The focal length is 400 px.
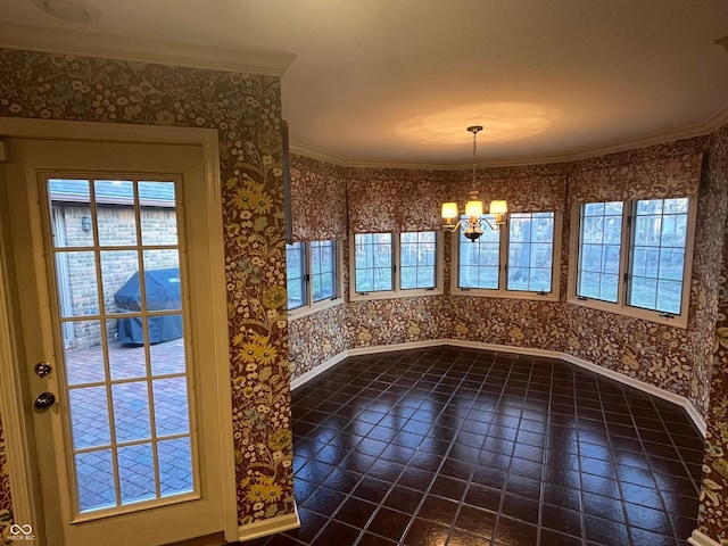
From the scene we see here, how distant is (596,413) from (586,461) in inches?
34.8

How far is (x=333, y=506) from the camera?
7.95 ft

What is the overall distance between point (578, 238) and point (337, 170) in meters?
3.00

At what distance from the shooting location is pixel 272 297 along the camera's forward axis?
6.88 ft

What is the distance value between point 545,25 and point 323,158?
307cm

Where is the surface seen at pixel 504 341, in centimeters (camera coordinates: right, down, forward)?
(187, 92, 532)

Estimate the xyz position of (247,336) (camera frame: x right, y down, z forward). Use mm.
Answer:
(-606, 328, 2074)

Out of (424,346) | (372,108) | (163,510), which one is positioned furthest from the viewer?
(424,346)

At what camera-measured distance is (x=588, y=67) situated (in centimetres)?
215

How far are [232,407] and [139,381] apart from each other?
18.6 inches

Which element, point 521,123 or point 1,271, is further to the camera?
point 521,123

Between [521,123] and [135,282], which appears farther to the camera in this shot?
[521,123]

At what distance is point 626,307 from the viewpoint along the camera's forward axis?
13.9 feet

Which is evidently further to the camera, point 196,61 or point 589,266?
point 589,266

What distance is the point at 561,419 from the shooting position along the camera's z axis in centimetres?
347

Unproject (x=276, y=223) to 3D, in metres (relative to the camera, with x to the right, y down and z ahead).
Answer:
(-0.45, -0.26, 2.06)

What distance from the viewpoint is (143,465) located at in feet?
6.66

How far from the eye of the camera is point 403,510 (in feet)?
7.83

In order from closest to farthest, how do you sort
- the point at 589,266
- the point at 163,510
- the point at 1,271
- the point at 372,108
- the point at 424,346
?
the point at 1,271 < the point at 163,510 < the point at 372,108 < the point at 589,266 < the point at 424,346

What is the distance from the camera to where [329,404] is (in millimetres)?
3795

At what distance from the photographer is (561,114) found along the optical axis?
9.86ft

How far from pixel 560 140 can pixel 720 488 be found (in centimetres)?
306

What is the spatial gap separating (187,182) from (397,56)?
3.97ft
